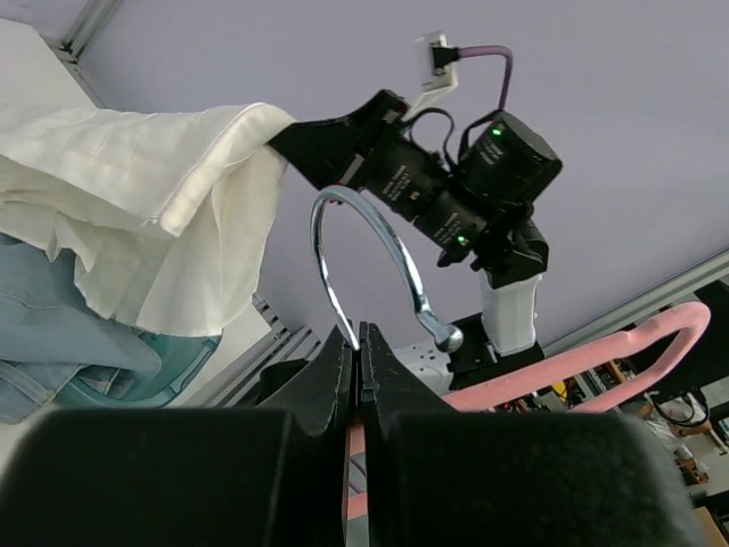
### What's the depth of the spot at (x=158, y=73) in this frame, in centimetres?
roughly 86.4 centimetres

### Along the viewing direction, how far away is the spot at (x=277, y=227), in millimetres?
roughly 897 millimetres

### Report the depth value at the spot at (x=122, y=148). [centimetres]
roughly 37.3 centimetres

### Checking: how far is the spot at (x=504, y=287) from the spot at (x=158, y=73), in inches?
roughly 31.4 inches

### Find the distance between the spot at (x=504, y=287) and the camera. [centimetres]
roughly 45.3 centimetres

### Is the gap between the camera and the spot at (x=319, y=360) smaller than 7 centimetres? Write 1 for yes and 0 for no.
0

